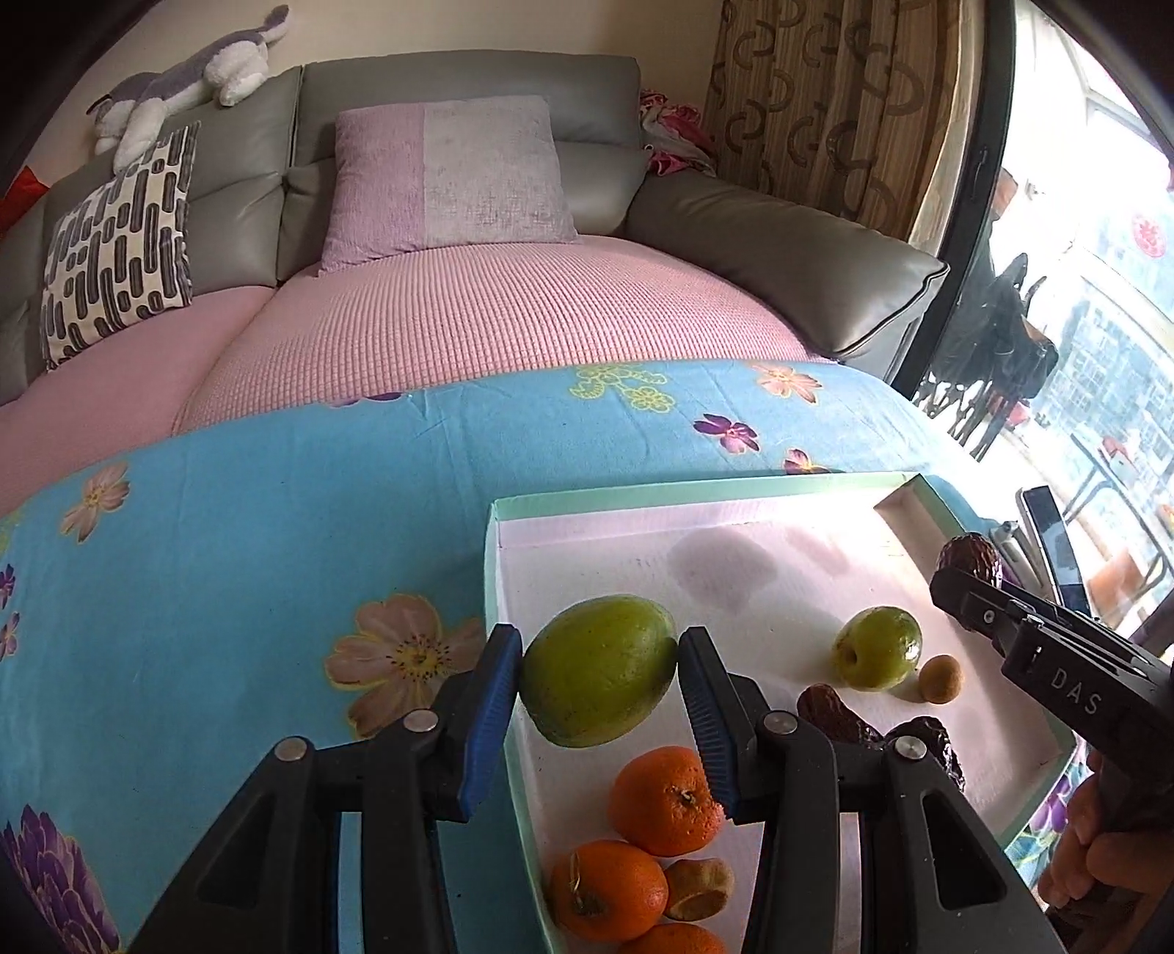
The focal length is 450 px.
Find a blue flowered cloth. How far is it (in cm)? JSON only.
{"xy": [213, 594], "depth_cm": 16.6}
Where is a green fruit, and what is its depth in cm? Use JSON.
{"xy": [601, 664], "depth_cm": 10.7}
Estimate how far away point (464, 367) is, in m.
0.349
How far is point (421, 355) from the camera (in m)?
0.347
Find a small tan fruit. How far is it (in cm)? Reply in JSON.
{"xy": [939, 680], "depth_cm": 16.3}
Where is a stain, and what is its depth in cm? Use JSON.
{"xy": [715, 564], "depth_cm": 22.2}
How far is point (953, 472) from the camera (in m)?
0.329
